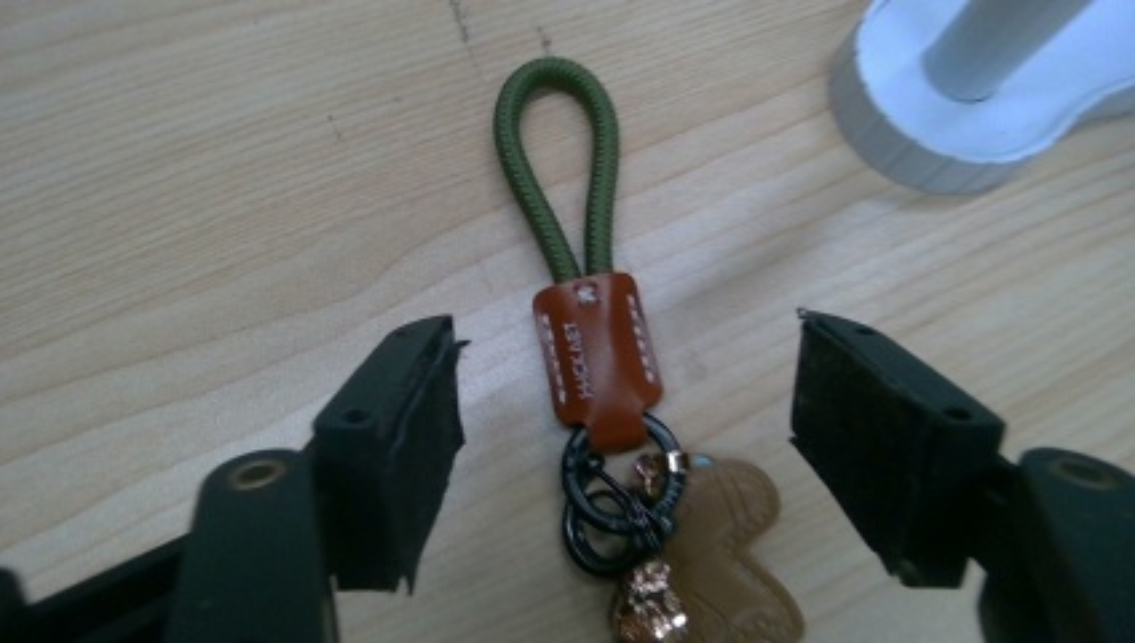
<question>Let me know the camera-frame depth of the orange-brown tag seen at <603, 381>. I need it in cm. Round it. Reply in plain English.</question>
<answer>The z-distance from the camera to the orange-brown tag seen at <603, 381> is 13 centimeters.</answer>
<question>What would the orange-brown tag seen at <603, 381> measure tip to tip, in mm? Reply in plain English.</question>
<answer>The longest side of the orange-brown tag seen at <603, 381> is approximately 40 millimeters.</answer>
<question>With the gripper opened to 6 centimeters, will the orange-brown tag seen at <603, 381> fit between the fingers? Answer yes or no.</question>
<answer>Yes.</answer>
